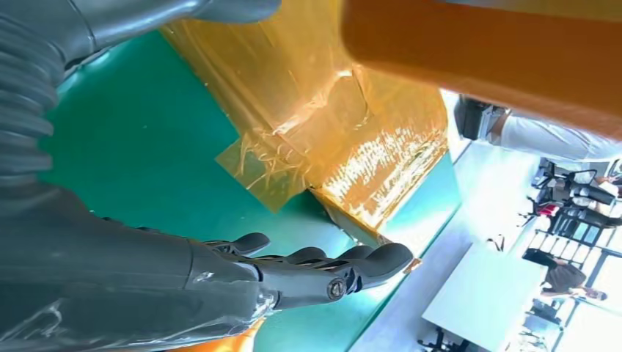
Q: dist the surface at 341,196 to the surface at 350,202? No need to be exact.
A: 2 cm
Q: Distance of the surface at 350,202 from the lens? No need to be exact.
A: 40 cm
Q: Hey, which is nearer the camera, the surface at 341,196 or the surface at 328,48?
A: the surface at 328,48
